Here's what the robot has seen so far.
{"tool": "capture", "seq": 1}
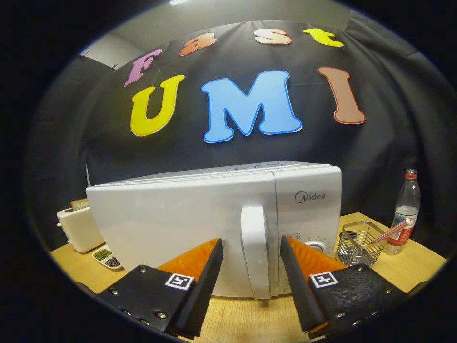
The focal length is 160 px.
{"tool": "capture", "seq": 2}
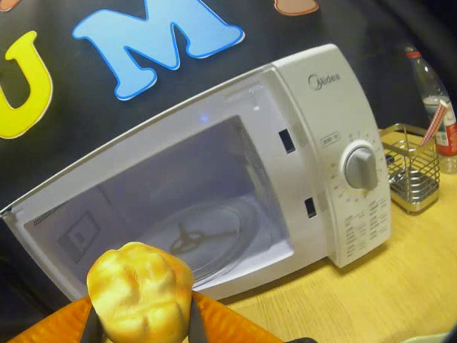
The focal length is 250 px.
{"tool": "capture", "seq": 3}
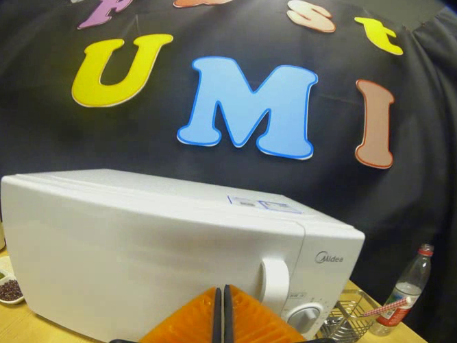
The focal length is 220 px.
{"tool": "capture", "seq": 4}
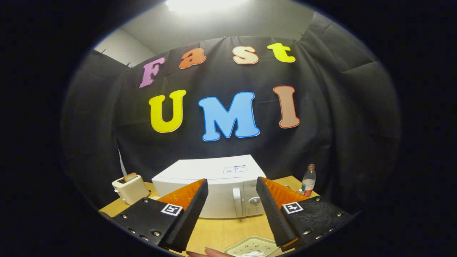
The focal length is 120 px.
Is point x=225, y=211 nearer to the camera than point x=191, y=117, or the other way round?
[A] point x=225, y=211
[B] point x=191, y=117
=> A
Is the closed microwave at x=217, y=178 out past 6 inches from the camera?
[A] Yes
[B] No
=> A
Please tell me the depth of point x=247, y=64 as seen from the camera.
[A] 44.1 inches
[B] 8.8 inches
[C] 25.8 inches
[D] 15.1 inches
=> C
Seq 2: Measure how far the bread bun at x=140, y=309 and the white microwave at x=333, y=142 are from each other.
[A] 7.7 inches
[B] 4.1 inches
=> A
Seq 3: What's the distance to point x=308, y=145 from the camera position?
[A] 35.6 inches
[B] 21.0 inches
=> B
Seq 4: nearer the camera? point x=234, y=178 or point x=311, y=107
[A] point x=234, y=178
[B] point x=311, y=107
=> A
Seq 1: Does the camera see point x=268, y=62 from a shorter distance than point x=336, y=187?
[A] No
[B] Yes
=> A
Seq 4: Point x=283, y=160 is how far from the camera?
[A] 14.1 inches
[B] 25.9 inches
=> B
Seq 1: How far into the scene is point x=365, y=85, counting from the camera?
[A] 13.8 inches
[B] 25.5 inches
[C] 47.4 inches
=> A
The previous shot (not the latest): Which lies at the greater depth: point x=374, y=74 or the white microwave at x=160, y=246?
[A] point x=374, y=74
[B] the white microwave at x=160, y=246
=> A
